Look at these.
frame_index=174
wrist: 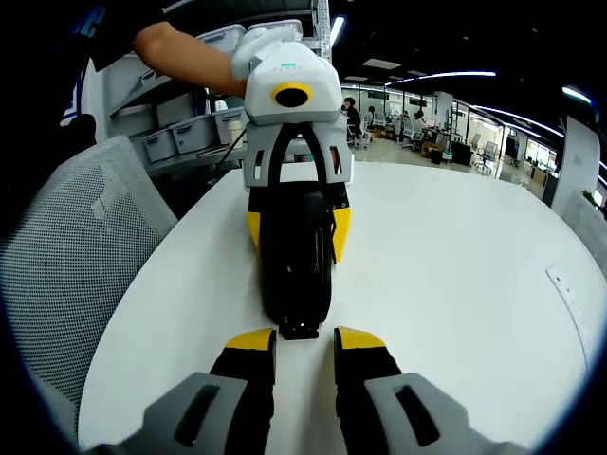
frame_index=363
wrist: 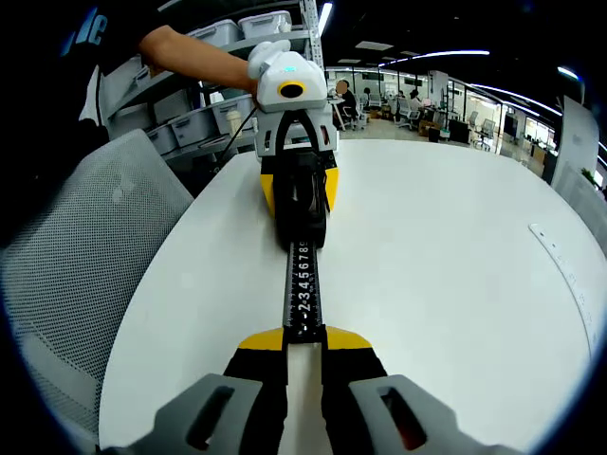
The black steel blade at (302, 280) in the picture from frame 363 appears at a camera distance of 6.0 inches.
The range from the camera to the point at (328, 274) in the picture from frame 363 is 6.7 inches.
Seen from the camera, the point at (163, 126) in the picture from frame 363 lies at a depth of 40.2 inches.
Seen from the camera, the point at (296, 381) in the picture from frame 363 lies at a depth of 4.0 inches.
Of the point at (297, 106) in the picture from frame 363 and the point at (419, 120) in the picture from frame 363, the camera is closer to the point at (297, 106) in the picture from frame 363.
